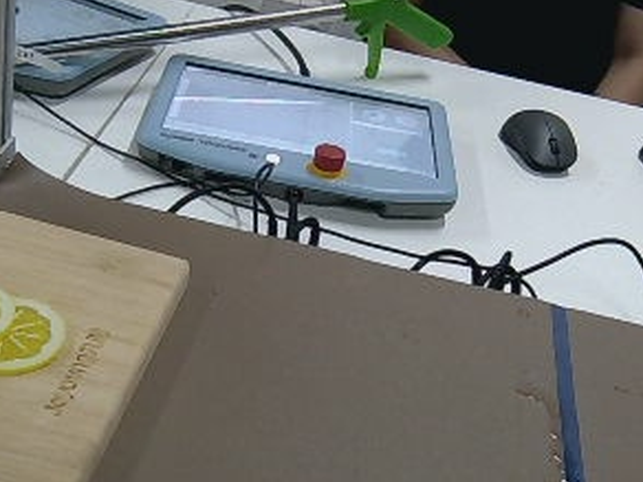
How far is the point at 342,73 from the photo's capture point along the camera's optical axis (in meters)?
1.193

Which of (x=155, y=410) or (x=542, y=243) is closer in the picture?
(x=155, y=410)

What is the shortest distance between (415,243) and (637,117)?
50.7 centimetres

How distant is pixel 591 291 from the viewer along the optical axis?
90.3cm

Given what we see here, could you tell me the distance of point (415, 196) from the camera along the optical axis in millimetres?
929

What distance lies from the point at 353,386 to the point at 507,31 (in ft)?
3.754

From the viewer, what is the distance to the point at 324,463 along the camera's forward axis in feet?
1.647

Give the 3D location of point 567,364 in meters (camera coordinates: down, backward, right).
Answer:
(0.075, -0.617, 0.149)

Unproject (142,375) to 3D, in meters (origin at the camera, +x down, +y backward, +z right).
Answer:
(0.070, -0.525, -0.093)

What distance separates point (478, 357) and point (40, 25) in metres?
0.677

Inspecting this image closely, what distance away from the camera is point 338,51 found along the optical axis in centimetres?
124.7

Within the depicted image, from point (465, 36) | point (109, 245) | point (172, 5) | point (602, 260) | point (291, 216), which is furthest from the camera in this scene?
point (465, 36)

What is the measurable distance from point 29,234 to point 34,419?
0.156m

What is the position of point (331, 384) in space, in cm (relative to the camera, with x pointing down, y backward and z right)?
(7.9, -55.5, 0.5)

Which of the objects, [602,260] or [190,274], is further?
[602,260]

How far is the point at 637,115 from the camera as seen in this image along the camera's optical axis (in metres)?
1.290

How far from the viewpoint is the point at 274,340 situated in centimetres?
57.7

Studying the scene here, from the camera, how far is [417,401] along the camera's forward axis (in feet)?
1.830

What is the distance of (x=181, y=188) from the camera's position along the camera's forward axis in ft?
2.974

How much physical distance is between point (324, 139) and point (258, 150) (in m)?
0.080

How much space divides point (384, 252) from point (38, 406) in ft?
1.504

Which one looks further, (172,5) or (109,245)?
(172,5)

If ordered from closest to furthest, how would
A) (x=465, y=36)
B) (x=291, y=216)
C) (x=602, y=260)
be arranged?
(x=291, y=216)
(x=602, y=260)
(x=465, y=36)
